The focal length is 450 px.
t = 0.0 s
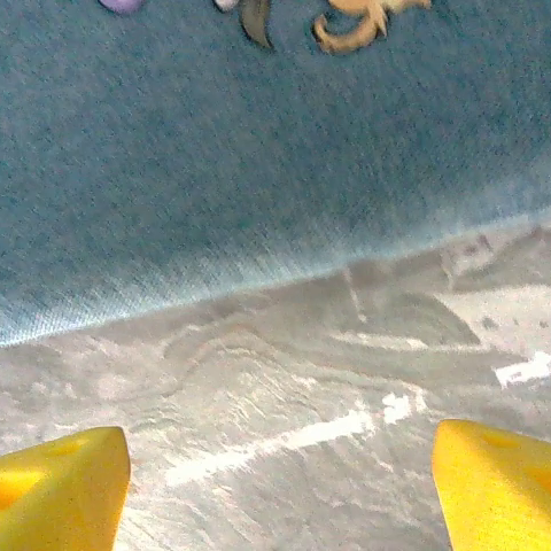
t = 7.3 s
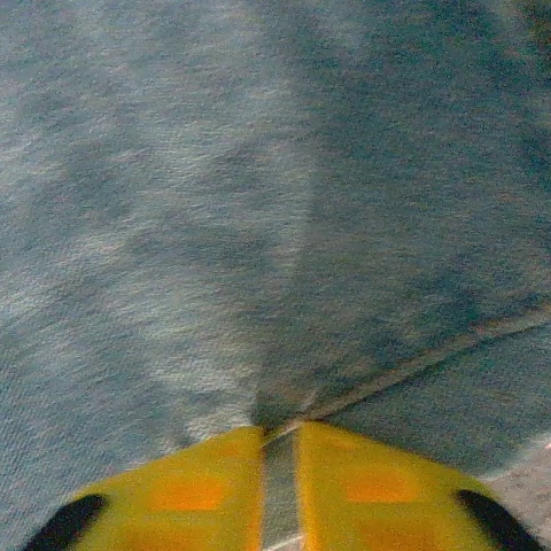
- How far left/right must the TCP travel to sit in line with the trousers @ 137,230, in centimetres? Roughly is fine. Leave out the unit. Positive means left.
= 3
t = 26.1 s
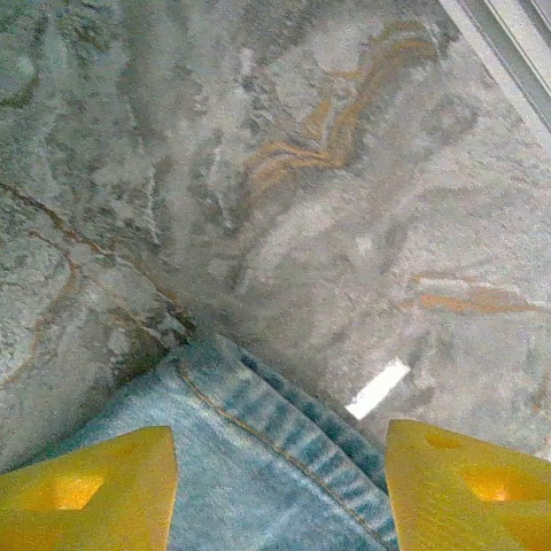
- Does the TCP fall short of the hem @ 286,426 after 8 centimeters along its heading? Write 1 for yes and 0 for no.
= 0
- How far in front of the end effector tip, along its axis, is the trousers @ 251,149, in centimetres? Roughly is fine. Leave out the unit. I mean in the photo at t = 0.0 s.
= 5
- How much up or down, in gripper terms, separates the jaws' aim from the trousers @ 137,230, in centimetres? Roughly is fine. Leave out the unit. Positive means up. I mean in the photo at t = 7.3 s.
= 4
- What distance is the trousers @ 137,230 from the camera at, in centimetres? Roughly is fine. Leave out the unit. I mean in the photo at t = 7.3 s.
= 9
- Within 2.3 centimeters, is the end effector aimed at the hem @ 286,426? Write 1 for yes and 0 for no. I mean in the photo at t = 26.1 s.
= 0
